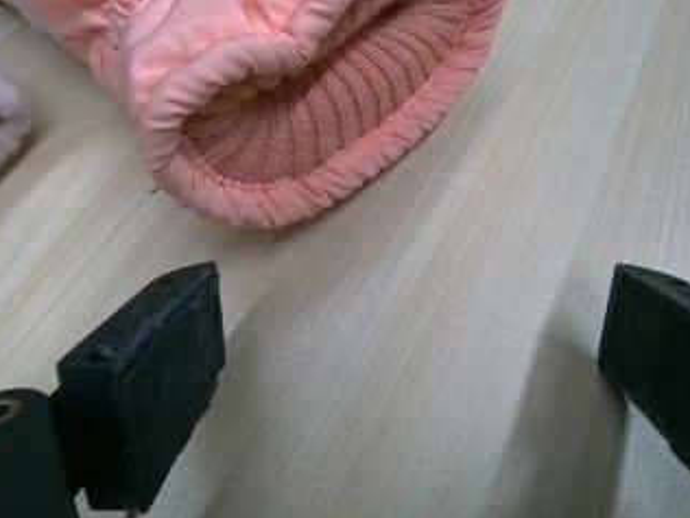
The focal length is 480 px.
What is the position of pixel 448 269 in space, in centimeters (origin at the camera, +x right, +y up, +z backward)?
(2.5, -0.3, -11.3)

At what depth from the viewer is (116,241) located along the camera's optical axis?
4.74 inches

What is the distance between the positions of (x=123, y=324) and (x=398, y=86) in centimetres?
8.4

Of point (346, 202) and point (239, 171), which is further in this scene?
point (346, 202)

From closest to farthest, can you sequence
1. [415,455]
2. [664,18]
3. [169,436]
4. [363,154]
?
[169,436] → [415,455] → [363,154] → [664,18]

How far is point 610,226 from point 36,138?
0.157 meters

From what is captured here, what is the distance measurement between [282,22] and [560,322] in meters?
0.085

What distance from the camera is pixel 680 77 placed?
0.454 feet

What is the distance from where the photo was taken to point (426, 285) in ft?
0.366

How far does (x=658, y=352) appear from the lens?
0.075 m

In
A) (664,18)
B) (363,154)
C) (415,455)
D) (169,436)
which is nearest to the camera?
(169,436)

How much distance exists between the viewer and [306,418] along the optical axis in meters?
0.099

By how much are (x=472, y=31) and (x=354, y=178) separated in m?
0.049

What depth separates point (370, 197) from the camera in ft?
0.405

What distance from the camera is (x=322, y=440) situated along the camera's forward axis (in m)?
0.097

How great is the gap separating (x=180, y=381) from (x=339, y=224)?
0.193 feet

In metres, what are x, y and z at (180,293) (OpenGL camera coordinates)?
(-0.026, -0.006, -0.077)

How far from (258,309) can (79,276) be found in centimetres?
4.4

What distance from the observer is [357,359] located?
0.342 feet

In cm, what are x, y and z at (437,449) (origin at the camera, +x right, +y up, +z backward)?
(1.9, -3.9, -9.5)

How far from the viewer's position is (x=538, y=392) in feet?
0.325

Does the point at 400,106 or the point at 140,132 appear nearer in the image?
the point at 140,132

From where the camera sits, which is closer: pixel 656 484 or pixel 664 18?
pixel 656 484
